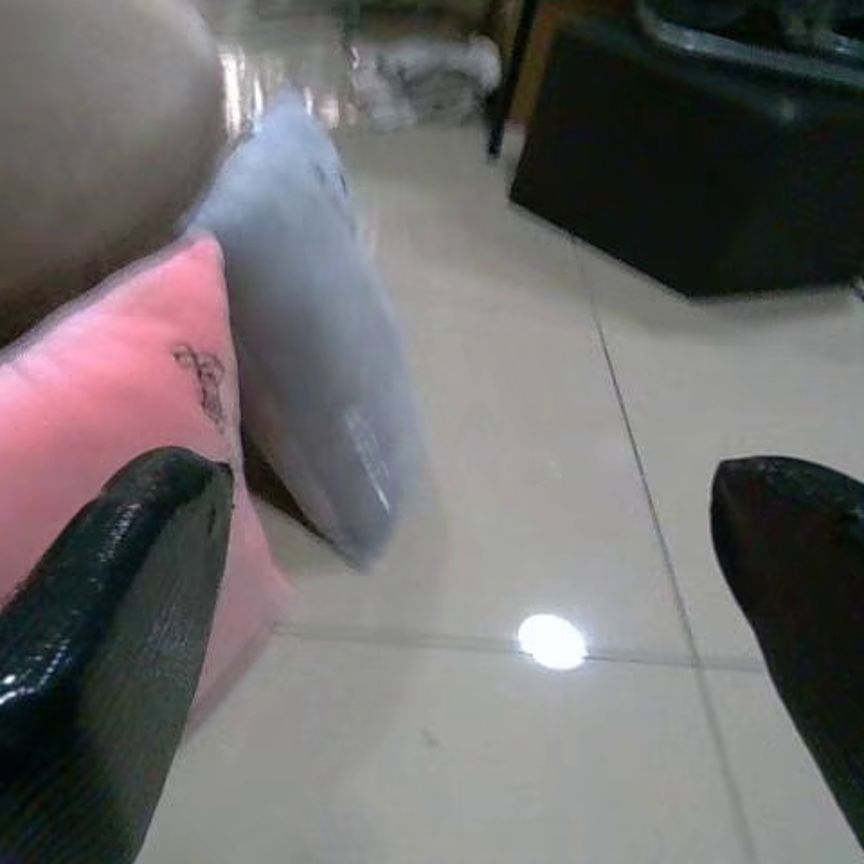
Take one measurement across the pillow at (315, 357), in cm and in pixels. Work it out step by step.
Real size ≈ 39.6 cm
Edges: (257, 121), (365, 558)
Size in the image = √((365 − 257)² + (558 − 121)²) = 450 px
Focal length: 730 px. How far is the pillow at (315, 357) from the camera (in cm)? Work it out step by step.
Distance from the camera = focal length × real size / size in the image = 730 × 39.6 / 450 = 64.2 cm
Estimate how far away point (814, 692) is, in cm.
8.0
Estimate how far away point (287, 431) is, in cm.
60.5
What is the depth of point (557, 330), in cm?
99.6
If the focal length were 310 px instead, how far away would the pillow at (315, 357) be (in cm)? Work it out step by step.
Distance from the camera = focal length × real size / size in the image = 310 × 39.6 / 450 = 27.3 cm
